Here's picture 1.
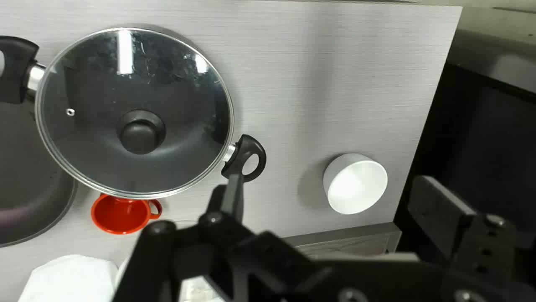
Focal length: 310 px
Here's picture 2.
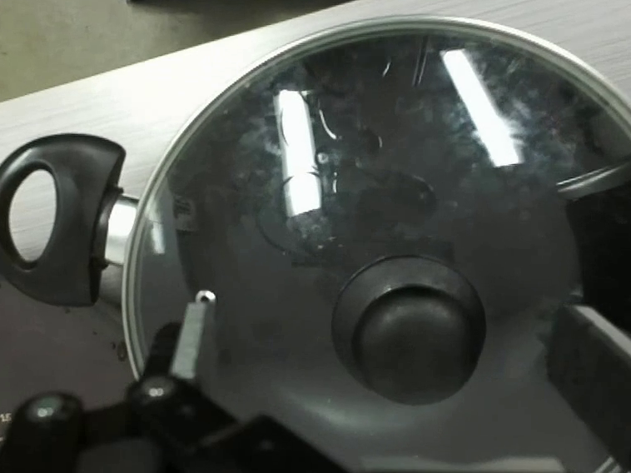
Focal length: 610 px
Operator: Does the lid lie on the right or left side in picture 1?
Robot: Left.
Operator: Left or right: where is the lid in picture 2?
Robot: Right.
